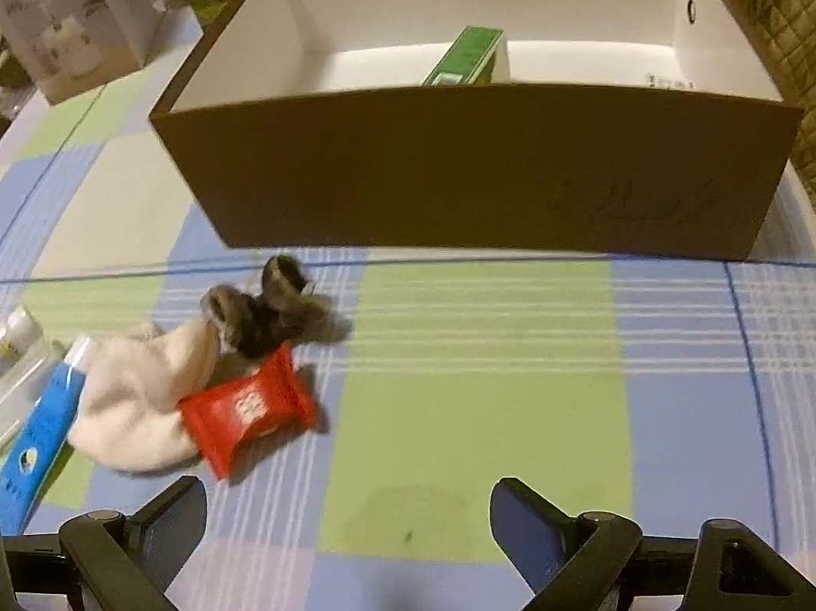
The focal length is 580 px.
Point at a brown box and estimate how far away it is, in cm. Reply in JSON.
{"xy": [489, 178], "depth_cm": 27.7}
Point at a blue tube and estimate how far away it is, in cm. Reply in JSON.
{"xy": [41, 432], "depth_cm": 31.8}
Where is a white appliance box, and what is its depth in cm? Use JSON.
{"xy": [72, 9], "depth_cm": 47.9}
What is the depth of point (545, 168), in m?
0.262
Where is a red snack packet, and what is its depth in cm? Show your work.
Position in the image: (250, 409)
Edge pixels: (195, 445), (306, 384)
Apparent size = sqrt((306 - 195)**2 + (445 - 384)**2) = 127 px
Actual size ~ 6.4 cm
Distance = focal length * actual size / apparent size = 580 * 6.4 / 127 = 29.2 cm
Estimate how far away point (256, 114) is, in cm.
26.8
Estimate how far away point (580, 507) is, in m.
0.239
